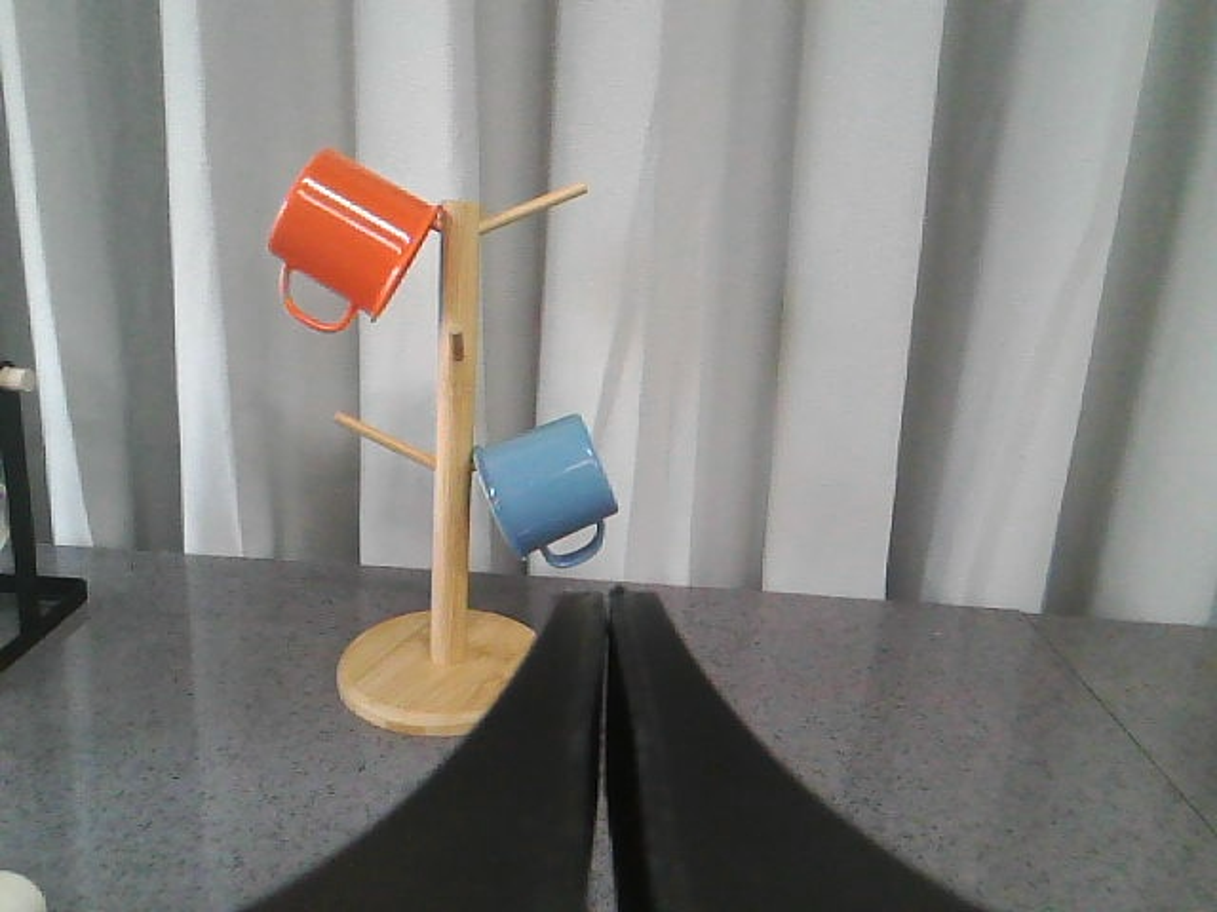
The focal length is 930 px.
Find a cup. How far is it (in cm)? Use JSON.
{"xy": [348, 228], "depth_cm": 48.9}
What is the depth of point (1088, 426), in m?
0.723
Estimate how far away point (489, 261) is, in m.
0.690
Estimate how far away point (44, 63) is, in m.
0.632
